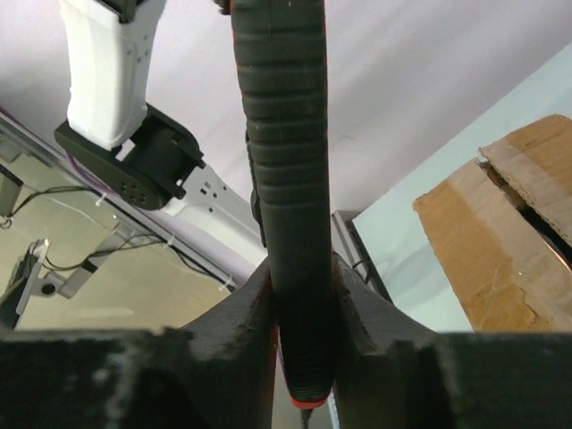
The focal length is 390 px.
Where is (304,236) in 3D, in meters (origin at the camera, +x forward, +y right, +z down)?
(0.093, 0.005, 0.005)

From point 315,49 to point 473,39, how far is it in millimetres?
773

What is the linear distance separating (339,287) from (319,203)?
0.031 meters

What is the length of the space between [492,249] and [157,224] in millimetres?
690

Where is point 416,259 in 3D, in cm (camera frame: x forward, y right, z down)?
(59.2, 20.4, 7.1)

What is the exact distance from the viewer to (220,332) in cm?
7.7

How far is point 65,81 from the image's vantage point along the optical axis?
68.1cm

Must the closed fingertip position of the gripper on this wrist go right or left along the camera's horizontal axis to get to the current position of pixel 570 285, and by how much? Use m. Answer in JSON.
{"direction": "right", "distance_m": 0.146}

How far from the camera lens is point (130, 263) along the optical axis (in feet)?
2.894

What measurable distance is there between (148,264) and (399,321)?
34.61 inches

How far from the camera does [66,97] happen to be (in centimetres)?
69.4

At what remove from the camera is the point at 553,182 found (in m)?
0.248

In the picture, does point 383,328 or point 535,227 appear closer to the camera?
point 383,328

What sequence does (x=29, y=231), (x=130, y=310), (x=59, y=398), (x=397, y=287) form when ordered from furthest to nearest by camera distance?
(x=130, y=310), (x=29, y=231), (x=397, y=287), (x=59, y=398)

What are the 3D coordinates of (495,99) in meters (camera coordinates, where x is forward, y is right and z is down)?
(0.757, 0.427, -0.234)

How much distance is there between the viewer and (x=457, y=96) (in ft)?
2.455

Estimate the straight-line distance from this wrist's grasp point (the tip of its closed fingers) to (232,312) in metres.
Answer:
0.062

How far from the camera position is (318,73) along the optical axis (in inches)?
2.96

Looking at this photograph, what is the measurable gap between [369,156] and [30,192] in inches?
26.38

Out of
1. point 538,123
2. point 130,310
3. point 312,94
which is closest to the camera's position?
point 312,94

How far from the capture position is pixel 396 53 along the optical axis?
70.1 cm

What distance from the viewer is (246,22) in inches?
2.76

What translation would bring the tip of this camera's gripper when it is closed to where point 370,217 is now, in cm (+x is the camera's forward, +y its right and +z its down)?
(60.2, 16.0, -1.2)

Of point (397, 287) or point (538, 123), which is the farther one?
point (397, 287)

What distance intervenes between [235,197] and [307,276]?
386 mm

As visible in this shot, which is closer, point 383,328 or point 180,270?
point 383,328

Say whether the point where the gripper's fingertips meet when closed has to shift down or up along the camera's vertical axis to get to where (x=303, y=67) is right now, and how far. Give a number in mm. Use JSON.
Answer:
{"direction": "up", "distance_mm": 46}
